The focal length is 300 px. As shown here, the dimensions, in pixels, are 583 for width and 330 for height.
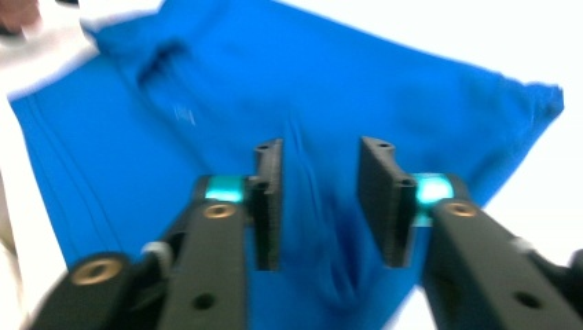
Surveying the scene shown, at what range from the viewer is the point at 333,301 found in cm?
11.7

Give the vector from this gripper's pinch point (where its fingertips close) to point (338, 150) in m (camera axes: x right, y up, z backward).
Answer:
(0.019, 0.015, -0.060)

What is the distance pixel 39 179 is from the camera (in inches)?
8.14

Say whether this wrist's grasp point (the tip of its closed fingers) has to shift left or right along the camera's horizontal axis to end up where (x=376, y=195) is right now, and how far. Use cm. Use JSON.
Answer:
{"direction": "right", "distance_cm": 1.8}

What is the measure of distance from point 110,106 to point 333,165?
179 millimetres

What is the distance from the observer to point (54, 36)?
0.334 meters

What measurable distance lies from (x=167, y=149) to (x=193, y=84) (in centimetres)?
5.9

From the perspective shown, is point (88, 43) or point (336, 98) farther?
point (88, 43)

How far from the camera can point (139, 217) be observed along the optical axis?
173mm

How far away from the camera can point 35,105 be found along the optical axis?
25.7 centimetres

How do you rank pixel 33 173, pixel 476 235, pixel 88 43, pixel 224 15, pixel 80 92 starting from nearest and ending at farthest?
1. pixel 476 235
2. pixel 33 173
3. pixel 80 92
4. pixel 224 15
5. pixel 88 43

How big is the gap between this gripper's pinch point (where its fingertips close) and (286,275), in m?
0.047

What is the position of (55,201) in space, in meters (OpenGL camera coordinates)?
(-0.154, -0.024, -0.194)

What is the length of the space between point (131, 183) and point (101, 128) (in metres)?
0.062

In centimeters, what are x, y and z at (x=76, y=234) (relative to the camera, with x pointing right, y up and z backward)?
(-12.7, -4.1, -17.6)

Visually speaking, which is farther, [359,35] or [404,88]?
[359,35]

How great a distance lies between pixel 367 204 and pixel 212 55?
19.6 cm

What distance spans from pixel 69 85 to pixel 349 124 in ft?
0.816

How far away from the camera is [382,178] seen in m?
0.089

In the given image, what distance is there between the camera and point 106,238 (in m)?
0.170

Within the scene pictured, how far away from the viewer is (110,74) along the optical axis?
0.253 m

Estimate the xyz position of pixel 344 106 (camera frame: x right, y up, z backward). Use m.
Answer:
(0.034, 0.037, -0.192)

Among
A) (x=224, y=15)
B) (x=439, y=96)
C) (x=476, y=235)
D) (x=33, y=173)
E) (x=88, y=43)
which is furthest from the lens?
(x=88, y=43)

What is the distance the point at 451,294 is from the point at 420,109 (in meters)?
0.137

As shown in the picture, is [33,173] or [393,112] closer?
[393,112]

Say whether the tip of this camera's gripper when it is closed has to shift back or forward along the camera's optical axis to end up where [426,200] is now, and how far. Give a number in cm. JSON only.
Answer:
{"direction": "back", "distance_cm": 3.4}

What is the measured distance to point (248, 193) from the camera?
84 millimetres
